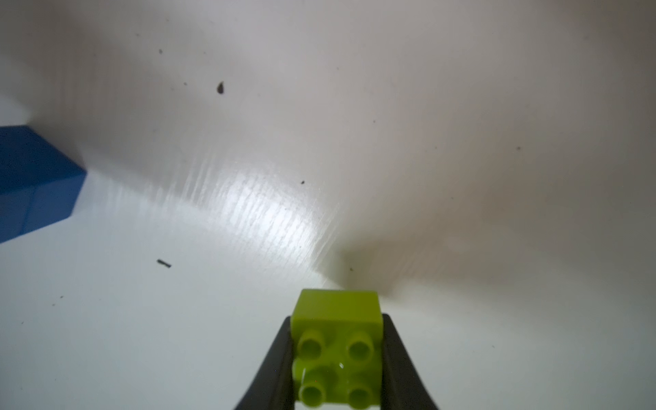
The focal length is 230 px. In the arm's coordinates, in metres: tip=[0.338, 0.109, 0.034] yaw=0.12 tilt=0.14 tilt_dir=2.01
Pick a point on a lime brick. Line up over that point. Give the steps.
Lime brick: pixel (336, 318)
Going straight down, the gripper lands at: (332, 333)
Error right in the picture ≈ 0.001 m
Error up in the picture ≈ 0.019 m
Picture right, in the arm's axes = (cos(yaw), sin(yaw)) = (cos(0.12), sin(0.12)) = (0.993, 0.120)
Picture up, in the arm's axes = (-sin(yaw), cos(yaw)) = (-0.120, 0.993)
Move = error right × picture right + error up × picture up = 0.001 × (0.993, 0.120) + 0.019 × (-0.120, 0.993) = (-0.001, 0.019) m
Goal = tip + move = (0.338, 0.109) + (-0.001, 0.019) = (0.337, 0.128) m
Distance to move = √((-0.001)² + 0.019²) = 0.019 m
Lined up to begin with (within 0.02 m)? 0.019 < 0.02, so yes
